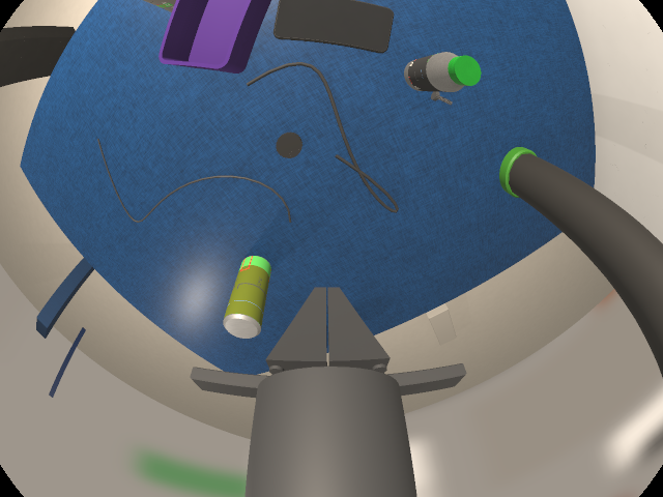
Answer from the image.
What depth would a depth sensor at the camera report for the bolt at (437,96)? 0.257 metres
What depth would a depth sensor at the camera report for the phone at (335,23)? 0.206 metres
What depth would a depth sensor at the camera report for the bin at (212,33)? 0.198 metres
What depth would a depth sensor at the camera report for the point at (68,264)? 1.311 metres
What depth would a depth sensor at the camera report for the cap at (289,145)? 0.289 metres
What depth would a depth sensor at the camera report for the bottle at (442,72)? 0.177 metres
Where along the depth axis is the can at (248,298), counting from the camera? 0.315 metres
Which has more distance from the camera: the point at (463,189) or the point at (274,139)? the point at (463,189)
